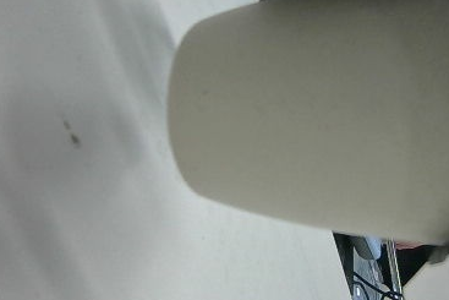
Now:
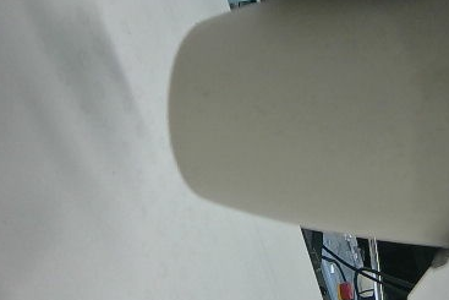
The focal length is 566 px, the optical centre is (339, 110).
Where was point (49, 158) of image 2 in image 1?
[156, 237]
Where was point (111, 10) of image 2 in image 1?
hidden
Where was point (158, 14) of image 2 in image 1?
hidden
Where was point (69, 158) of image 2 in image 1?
[169, 233]
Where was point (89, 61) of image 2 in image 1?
hidden
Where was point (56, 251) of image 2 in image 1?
out of view
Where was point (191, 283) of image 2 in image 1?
out of view
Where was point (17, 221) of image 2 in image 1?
out of view
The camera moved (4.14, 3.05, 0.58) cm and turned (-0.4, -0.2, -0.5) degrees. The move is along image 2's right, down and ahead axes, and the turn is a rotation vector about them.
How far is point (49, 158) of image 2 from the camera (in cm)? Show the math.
In image 1: (156, 237)
Lens distortion: small
Without the rotation = (156, 237) rotated by (0.4, 0.2, 0.5) degrees = (157, 231)
Shift in x = 157 - 49 = 108 px
Pixels from centre = 157 - 339 = -182 px
Depth = (focal length * move right - pixels from centre * move ahead) / shift = (566 * 4.14 - (-182) * 0.58) / 108 = (2343.24 - (-105.56)) / 108 = 2448.8 / 108 = 22.7 cm
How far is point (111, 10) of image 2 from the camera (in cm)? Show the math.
In image 1: hidden, so can't triangulate
Estimated depth: about 29.8 cm
